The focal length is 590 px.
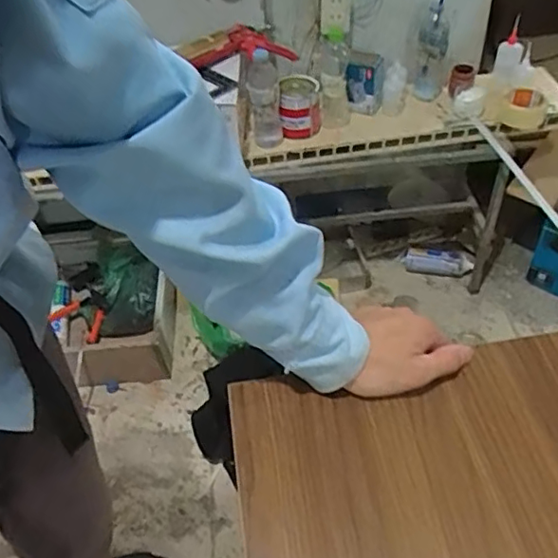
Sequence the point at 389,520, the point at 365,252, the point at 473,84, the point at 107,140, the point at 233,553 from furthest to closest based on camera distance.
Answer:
the point at 365,252 > the point at 473,84 > the point at 233,553 > the point at 389,520 > the point at 107,140

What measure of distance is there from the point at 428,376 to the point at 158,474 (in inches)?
40.72

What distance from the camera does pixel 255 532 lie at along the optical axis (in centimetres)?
41.5

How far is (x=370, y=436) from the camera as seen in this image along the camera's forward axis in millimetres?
469

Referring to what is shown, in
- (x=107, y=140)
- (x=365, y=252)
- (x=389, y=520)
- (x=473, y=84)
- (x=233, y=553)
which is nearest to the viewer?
(x=107, y=140)

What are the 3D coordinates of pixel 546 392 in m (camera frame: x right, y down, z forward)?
(0.218, 0.093, 0.480)

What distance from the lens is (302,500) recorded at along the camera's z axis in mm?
435

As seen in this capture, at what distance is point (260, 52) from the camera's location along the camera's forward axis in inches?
47.84

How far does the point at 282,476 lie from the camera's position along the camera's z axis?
449 millimetres

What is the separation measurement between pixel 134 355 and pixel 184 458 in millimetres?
271

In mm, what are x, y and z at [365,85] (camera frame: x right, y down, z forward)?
(202, -450, 1369)

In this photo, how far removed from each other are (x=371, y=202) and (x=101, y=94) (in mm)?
1643

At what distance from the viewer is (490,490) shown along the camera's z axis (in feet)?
1.406

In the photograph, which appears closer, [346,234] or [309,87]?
[309,87]

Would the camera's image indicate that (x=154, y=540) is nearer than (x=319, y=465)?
No

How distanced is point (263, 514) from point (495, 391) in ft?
0.705

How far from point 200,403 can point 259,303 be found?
3.632 feet

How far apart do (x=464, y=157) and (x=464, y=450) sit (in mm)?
1014

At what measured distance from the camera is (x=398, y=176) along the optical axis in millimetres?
1780

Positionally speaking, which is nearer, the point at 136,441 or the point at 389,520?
the point at 389,520

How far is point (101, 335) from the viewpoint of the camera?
156.9cm

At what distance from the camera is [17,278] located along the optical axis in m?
0.545

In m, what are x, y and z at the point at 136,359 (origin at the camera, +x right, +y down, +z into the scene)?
(-0.343, 0.193, 1.411)
